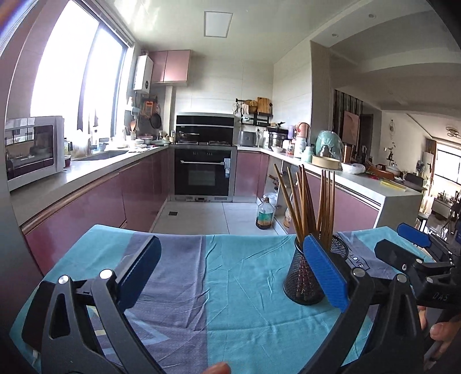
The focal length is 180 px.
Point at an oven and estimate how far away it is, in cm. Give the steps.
Position in the image: (204, 172)
Edge pixels: (173, 172), (234, 174)
Size in pixels = √((234 - 173)² + (174 - 172)²) = 61 px
Actual size ≈ 81.8 cm
Depth = focal length · actual size / size in pixels = 180 · 81.8 / 61 = 241.4 cm
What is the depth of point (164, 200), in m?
2.140
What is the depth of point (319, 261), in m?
0.086
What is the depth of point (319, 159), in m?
1.092
